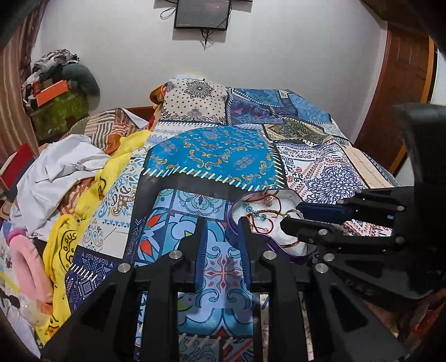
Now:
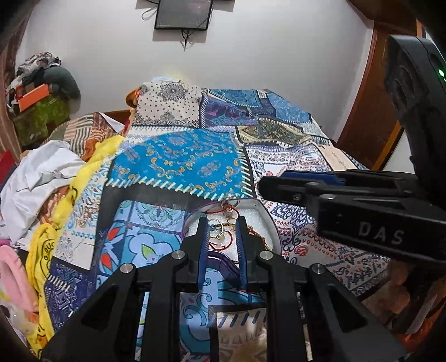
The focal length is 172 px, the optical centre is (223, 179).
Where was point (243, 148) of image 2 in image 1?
[273, 144]
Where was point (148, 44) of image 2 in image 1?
[168, 43]
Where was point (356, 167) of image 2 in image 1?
[375, 167]
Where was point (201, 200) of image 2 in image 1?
[239, 190]
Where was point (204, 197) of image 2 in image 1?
[242, 188]
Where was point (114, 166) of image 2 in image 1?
[151, 156]
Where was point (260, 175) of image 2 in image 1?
[290, 170]
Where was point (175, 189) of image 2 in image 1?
[215, 179]
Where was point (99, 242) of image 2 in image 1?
[135, 230]
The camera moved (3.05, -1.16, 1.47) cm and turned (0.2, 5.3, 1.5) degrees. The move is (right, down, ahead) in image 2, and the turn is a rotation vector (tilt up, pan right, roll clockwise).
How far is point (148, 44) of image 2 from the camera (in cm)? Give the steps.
Match in image 1: (168, 43)
Lens distortion: too large to triangulate
Depth by eye: about 91.4 cm
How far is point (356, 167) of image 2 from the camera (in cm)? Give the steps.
Match in image 1: (375, 167)
Lens distortion: too large to triangulate
Depth by eye: about 36.4 cm
